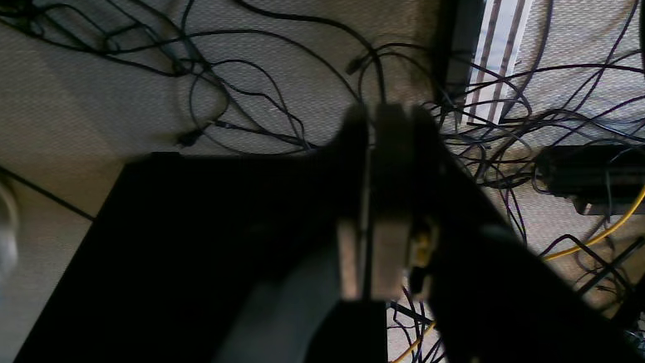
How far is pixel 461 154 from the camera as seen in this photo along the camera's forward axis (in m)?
0.875

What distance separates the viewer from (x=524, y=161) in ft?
2.880

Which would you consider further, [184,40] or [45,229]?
[45,229]

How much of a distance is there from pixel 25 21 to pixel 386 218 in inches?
32.34

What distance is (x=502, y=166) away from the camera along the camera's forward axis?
2.919 ft

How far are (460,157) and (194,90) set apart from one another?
51.3cm

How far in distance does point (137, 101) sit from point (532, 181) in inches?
30.62

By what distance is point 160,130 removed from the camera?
872mm

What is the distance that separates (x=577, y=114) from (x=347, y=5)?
476mm

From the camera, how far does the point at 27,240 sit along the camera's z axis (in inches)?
44.78

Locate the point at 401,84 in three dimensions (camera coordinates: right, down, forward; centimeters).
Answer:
(13.7, -16.6, 75.5)

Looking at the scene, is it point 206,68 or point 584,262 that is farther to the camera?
point 584,262

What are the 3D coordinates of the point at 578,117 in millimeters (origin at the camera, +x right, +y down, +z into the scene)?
(483, -120, 793)

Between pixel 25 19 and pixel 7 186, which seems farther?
pixel 7 186

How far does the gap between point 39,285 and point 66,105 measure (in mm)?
654

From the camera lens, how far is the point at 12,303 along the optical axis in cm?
135.7

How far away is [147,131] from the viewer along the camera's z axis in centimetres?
87.5

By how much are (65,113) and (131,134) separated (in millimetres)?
112

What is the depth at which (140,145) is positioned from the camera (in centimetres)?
90.4

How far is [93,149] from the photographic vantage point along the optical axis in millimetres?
920

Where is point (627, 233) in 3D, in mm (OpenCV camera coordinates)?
(757, 132, 1038)
